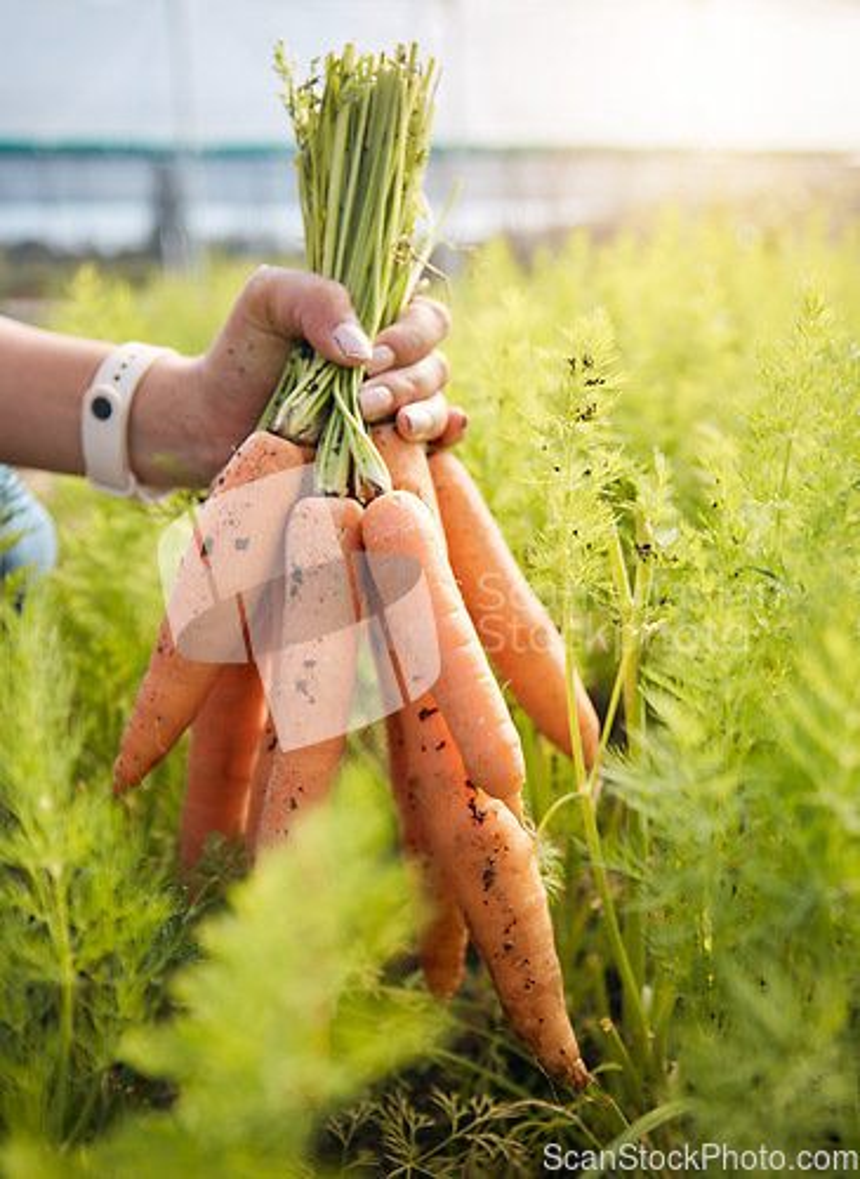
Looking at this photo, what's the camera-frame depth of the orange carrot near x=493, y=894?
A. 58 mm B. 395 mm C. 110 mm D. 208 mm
B.
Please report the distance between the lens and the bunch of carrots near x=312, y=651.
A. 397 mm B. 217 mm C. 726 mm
A.
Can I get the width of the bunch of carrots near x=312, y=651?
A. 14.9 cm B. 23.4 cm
A.
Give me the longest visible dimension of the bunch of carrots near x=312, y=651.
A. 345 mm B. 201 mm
A.
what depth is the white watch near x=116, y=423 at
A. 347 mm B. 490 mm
B.
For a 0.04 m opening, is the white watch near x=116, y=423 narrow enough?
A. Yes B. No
A.
